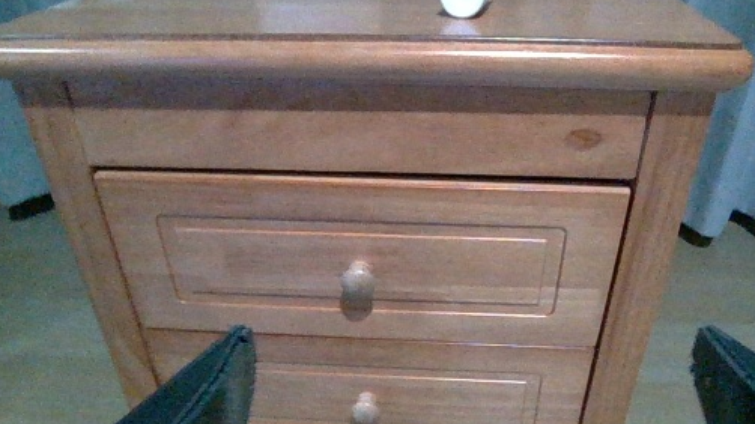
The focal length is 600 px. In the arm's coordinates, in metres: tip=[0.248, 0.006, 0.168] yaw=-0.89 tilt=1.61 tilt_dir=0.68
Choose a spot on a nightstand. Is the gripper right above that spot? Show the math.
Nightstand: pixel (361, 149)
Spot straight below the gripper: below the picture
Offset right in the picture ~ -0.052 m
Offset up in the picture ~ 0.295 m
Picture right, in the arm's axes = (cos(yaw), sin(yaw)) = (cos(-0.89), sin(-0.89)) = (0.629, -0.777)
Picture up, in the arm's axes = (-sin(yaw), cos(yaw)) = (0.777, 0.629)
Move = offset right * picture right + offset up * picture up = -0.052 * (0.629, -0.777) + 0.295 * (0.777, 0.629) = (0.197, 0.226) m
Goal = tip + move = (0.248, 0.006) + (0.197, 0.226) = (0.445, 0.232) m
Distance to move = sqrt(0.197**2 + 0.226**2) = 0.300 m
Lined up (within 0.02 m)? 0.300 >= 0.02, so no
